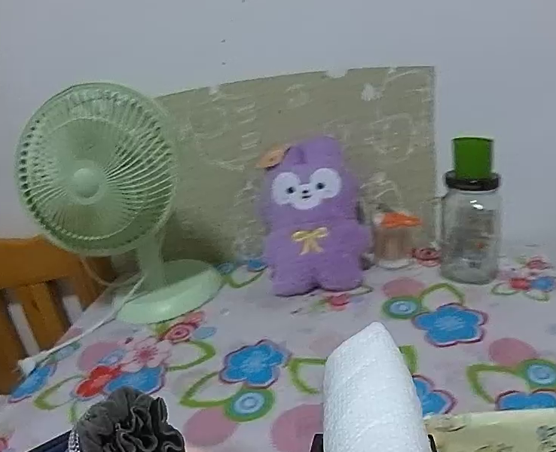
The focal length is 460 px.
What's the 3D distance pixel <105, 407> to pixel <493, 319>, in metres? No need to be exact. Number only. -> 0.46
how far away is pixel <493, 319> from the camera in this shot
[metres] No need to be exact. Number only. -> 0.48
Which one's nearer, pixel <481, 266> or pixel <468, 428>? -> pixel <468, 428>
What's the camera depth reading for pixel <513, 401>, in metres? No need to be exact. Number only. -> 0.35
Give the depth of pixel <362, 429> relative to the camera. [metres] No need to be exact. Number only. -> 0.08
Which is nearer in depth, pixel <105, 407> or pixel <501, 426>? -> pixel <105, 407>
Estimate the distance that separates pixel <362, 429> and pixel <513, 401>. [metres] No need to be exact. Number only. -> 0.34
